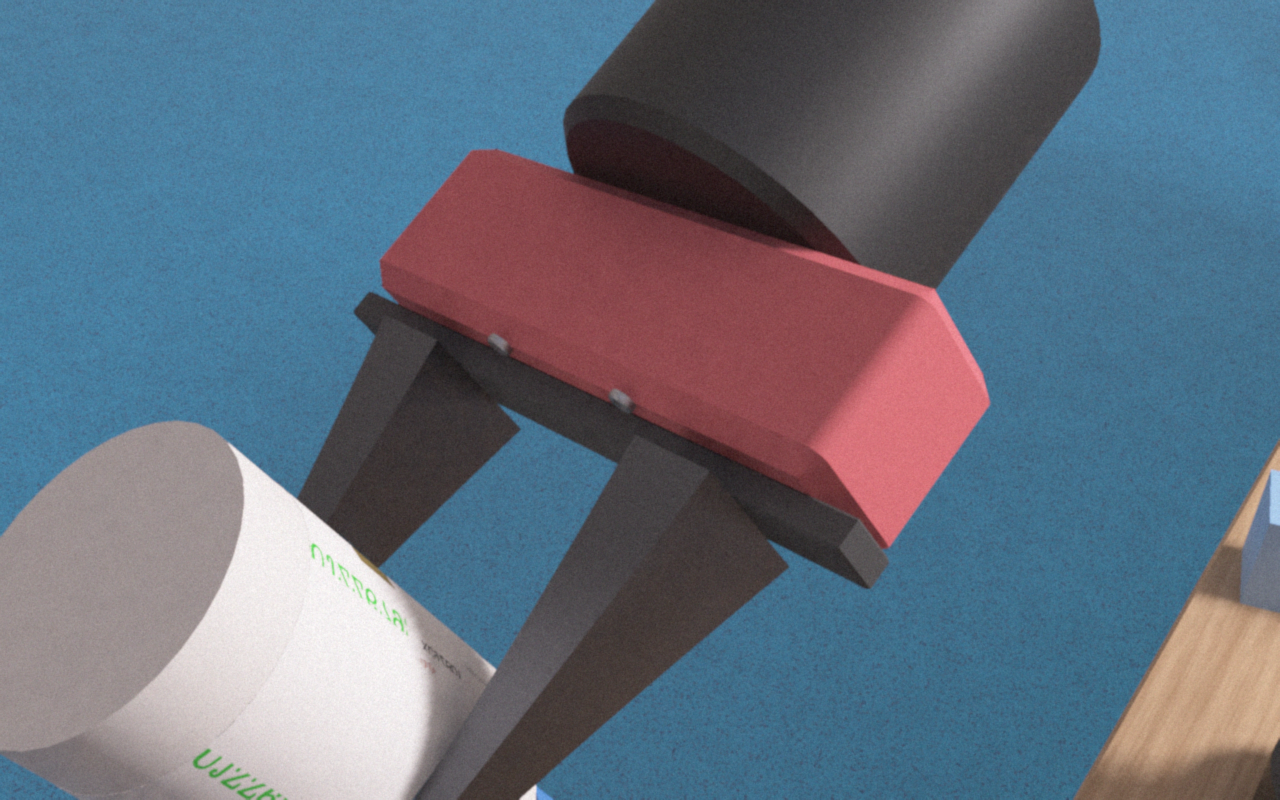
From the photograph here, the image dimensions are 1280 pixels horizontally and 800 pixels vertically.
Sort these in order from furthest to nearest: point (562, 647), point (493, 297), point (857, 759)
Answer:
point (857, 759) > point (493, 297) > point (562, 647)

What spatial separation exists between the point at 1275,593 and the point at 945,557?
1453mm

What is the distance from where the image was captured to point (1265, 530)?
2.181 ft

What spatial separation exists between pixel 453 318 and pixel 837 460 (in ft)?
0.30

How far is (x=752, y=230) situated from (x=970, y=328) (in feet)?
7.65

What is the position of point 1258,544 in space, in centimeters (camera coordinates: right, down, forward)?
(25.6, 6.0, 67.4)

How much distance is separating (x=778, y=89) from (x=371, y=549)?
0.369ft

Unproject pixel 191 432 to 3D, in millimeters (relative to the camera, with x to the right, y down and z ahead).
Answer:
(-67, 5, 242)

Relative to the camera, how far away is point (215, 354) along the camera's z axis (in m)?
2.40

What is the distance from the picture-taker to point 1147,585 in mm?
2095

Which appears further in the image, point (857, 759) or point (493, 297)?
point (857, 759)

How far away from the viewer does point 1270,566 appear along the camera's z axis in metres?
0.67

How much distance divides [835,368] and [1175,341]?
2449 millimetres

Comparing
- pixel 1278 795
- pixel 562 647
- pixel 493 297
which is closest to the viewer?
pixel 562 647

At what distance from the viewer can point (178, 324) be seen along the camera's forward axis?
8.054 feet

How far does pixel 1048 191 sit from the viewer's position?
2.93 m

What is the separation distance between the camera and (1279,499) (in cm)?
67.1

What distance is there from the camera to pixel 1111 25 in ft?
11.62

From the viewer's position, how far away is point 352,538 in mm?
297

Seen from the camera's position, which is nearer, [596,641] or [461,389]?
[596,641]

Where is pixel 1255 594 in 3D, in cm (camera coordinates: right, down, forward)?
(25.8, 8.1, 68.0)

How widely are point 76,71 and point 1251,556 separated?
285.9 centimetres

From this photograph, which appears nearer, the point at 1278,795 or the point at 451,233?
the point at 451,233
